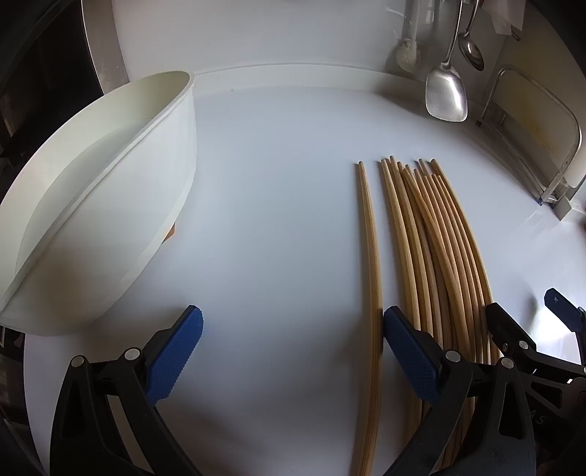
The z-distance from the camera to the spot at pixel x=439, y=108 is 0.23 m.
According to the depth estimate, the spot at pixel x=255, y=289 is 0.12 m from the camera.
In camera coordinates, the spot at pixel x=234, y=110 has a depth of 0.24 m.
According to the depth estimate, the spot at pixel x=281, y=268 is 0.13 m from the camera.
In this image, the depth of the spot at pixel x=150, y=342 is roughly 0.07 m.
